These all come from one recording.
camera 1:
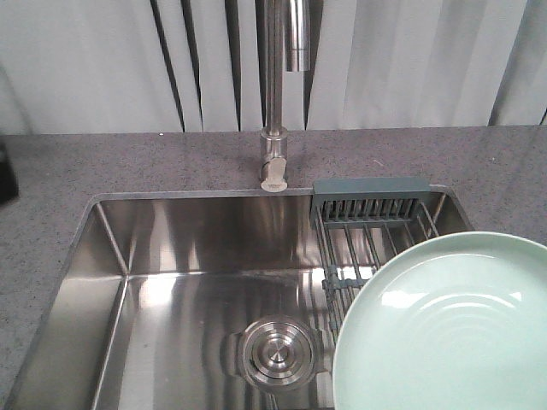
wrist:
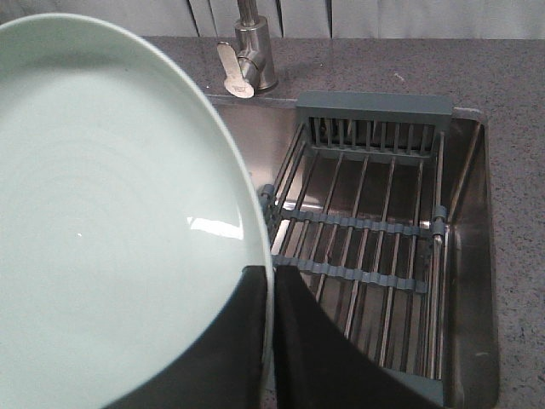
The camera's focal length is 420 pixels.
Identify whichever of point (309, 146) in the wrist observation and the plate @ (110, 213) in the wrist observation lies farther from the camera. Point (309, 146) in the wrist observation
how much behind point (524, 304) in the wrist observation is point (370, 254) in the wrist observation 13.5 cm
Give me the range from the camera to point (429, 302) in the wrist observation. 38.5 cm
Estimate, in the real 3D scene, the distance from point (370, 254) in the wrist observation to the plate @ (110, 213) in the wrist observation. 34.4 cm
